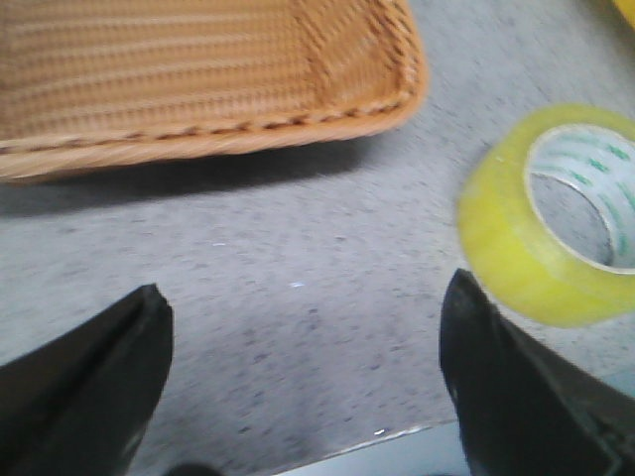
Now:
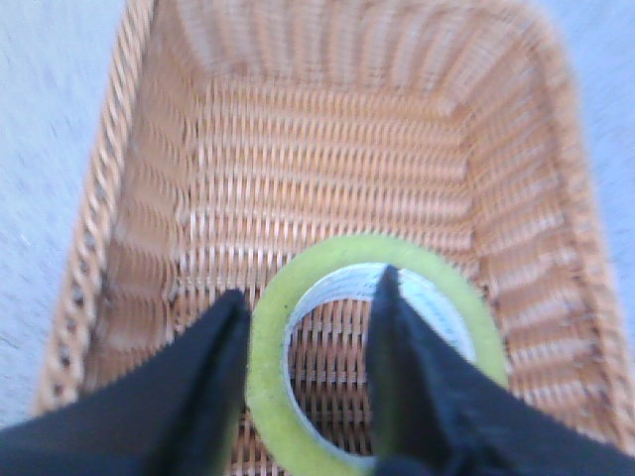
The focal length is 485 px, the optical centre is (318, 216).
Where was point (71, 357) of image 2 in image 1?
out of view
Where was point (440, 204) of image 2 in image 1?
out of view
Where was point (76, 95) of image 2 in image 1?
out of view
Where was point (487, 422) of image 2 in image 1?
on the gripper
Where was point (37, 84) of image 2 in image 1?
out of view
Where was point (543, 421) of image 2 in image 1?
on the gripper
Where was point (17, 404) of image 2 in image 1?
out of view
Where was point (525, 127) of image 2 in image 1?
out of view
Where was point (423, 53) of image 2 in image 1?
out of view
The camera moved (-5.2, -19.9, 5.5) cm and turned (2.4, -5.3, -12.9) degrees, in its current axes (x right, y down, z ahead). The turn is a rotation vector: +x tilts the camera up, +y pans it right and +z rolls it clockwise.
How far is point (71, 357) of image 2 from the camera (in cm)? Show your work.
Match in image 1: out of view, so can't triangulate
Depth by eye ≈ 18.5 cm
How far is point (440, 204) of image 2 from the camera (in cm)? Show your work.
Match in image 1: out of view, so can't triangulate
Depth by eye ≈ 30.2 cm
